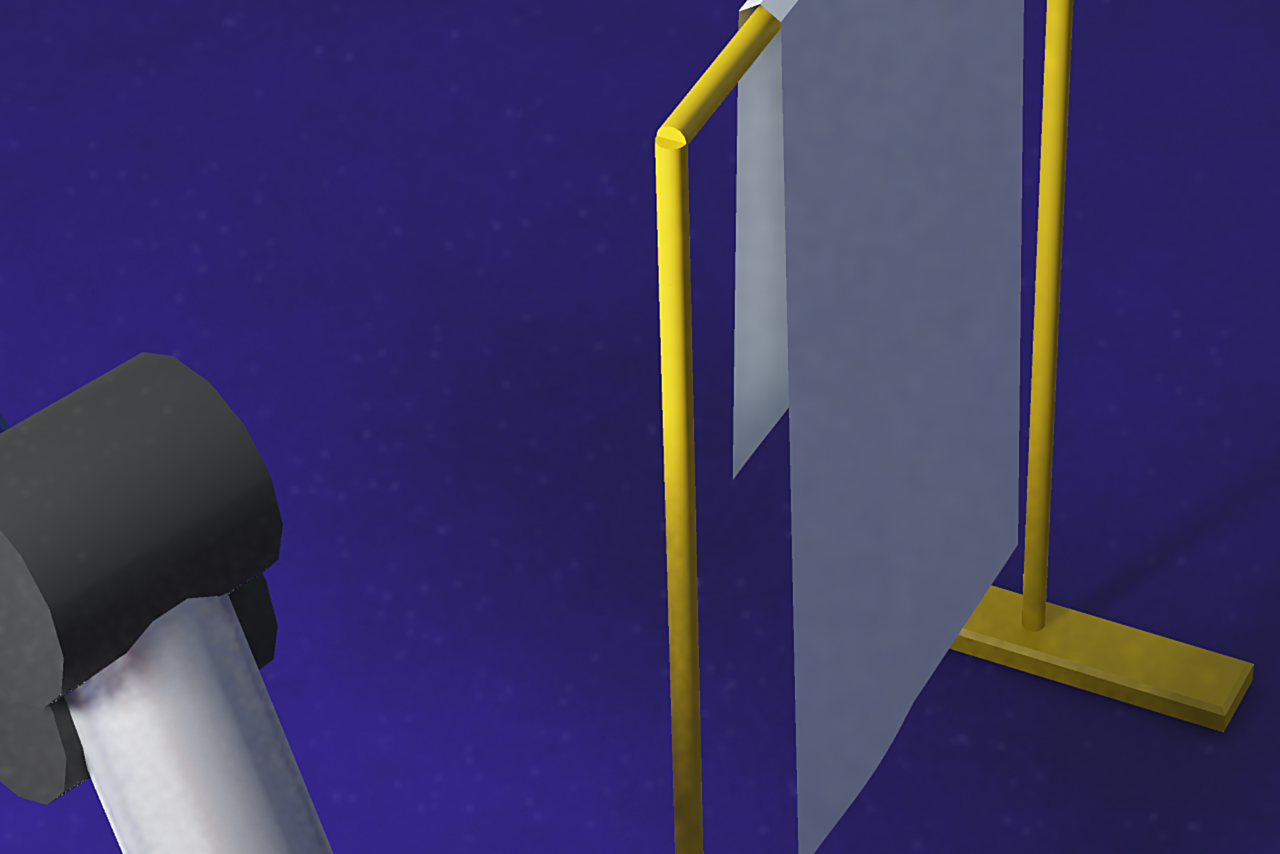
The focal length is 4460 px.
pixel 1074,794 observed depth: 5.2 ft
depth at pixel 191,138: 6.2 ft
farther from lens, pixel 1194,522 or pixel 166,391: Pixel 1194,522
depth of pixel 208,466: 3.7 ft
